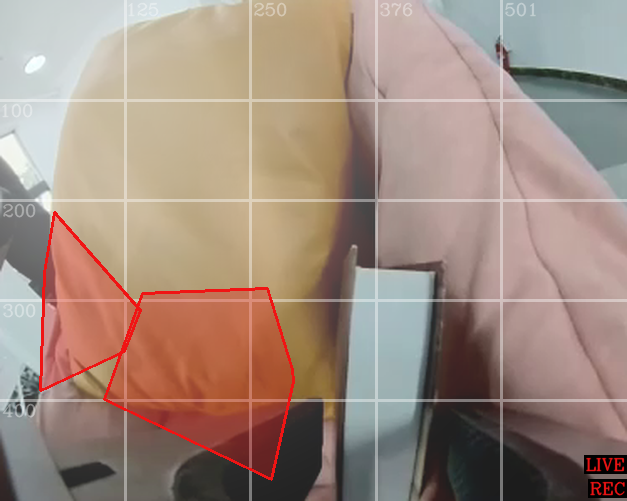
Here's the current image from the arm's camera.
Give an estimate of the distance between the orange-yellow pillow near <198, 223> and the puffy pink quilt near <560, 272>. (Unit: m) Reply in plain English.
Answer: The distance of the orange-yellow pillow near <198, 223> from the puffy pink quilt near <560, 272> is about 0.248 m.
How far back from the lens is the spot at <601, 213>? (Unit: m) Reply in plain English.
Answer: The depth of the spot at <601, 213> is 0.063 m.
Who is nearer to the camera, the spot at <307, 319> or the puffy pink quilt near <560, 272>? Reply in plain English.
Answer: Between the puffy pink quilt near <560, 272> and the spot at <307, 319>, the nearer to the camera turns out to be the puffy pink quilt near <560, 272>.
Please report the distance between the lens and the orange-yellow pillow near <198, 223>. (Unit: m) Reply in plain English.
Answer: Measured from the camera, the orange-yellow pillow near <198, 223> is 0.220 m away.
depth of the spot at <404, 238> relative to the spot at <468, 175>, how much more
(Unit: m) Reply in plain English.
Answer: Along the optical axis, the spot at <404, 238> is offset behind the spot at <468, 175> by 0.046 m.
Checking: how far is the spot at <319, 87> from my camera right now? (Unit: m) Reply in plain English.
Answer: From the lens, the spot at <319, 87> is about 0.223 m away.
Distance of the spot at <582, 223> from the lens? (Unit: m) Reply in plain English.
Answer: The distance from the camera to the spot at <582, 223> comes out to 0.068 m.
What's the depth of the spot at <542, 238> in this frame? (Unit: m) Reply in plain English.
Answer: The camera is separated from the spot at <542, 238> by 0.078 m.
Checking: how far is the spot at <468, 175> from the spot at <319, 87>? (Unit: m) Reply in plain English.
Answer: The segment joining the spot at <468, 175> and the spot at <319, 87> has a length of 0.175 m.
